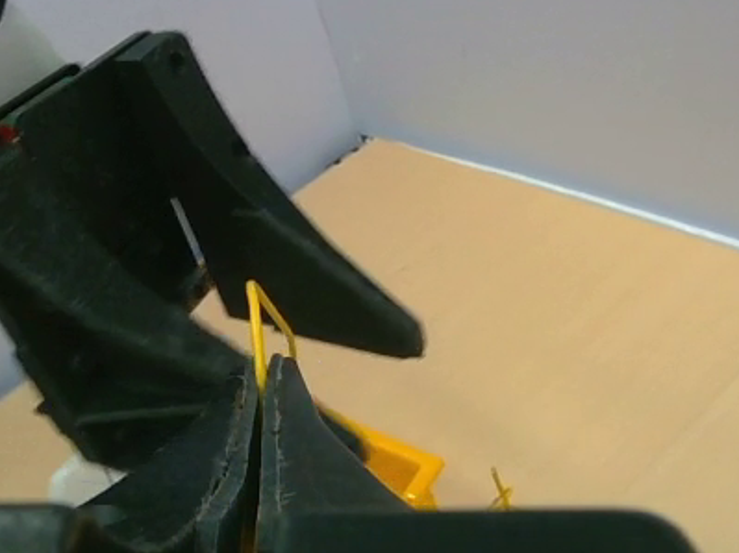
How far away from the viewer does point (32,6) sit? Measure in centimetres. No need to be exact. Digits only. 66
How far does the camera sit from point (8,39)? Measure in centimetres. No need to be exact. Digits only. 20
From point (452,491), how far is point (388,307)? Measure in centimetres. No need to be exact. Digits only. 32
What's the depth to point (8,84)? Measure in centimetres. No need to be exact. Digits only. 19
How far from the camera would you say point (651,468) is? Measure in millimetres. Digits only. 474
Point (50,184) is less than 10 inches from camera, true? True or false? True.
